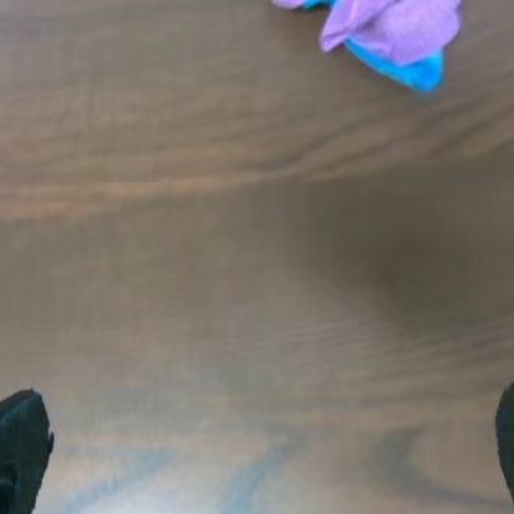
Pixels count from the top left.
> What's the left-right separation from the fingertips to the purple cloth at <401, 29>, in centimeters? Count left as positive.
-10.6
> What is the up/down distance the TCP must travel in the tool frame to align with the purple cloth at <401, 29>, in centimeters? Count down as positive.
-8.2
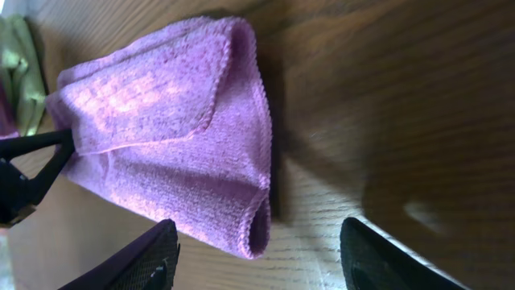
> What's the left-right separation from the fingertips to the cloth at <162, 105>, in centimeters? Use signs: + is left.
+5.7
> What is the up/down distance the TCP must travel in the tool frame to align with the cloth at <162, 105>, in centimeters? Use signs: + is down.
-2.7
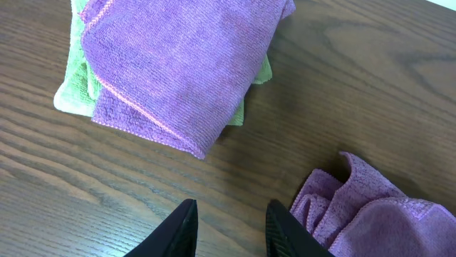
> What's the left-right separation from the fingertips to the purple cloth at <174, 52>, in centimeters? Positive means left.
+3.9
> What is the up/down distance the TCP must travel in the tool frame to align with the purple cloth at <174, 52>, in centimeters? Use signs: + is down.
-4.8
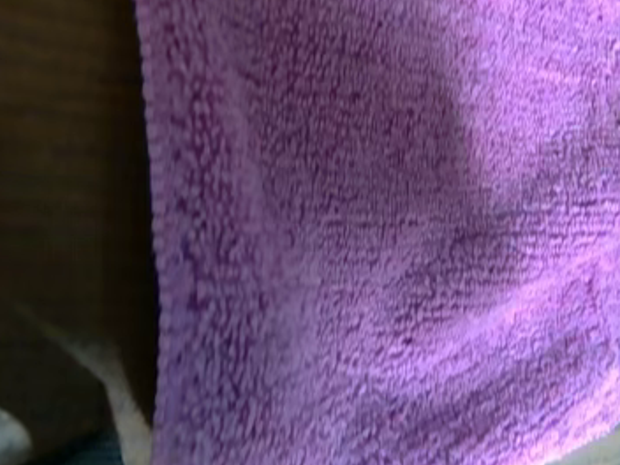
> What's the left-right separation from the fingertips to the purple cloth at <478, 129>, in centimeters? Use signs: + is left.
-2.4
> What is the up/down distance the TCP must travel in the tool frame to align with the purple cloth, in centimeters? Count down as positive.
-4.0
